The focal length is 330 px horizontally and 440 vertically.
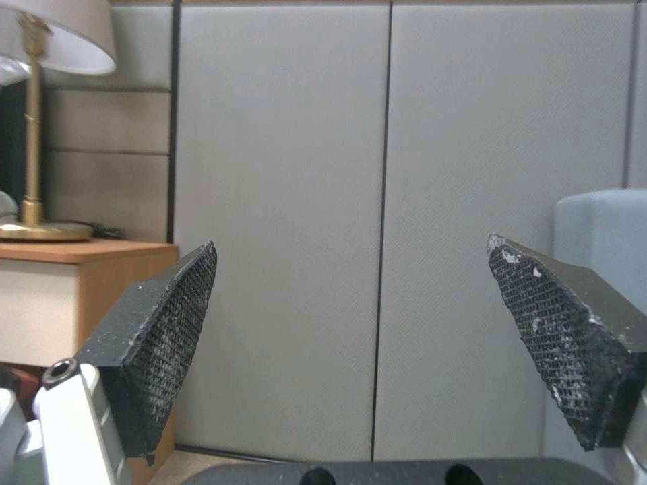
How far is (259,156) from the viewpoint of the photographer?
774mm

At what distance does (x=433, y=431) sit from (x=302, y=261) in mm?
424

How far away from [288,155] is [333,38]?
0.224 m

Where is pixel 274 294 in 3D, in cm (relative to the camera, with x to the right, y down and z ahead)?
(-11.9, 9.5, 78.5)

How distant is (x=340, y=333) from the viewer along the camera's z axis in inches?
30.30

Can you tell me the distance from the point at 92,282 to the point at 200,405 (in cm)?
38.2

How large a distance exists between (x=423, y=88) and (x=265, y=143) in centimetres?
36.8

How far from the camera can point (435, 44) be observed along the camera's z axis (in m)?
0.704

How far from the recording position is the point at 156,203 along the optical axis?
0.825 metres

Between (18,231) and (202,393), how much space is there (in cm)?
46.1

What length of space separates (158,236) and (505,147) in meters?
0.829

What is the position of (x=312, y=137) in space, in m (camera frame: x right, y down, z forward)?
(-0.027, -0.181, 0.757)

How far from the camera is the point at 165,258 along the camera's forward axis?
77.0 centimetres

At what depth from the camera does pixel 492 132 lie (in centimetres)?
69.3

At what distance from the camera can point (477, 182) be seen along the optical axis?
27.72 inches

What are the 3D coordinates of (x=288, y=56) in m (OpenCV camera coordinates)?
(-0.083, -0.321, 0.754)

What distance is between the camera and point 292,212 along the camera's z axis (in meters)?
0.770

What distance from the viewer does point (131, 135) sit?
0.825 meters
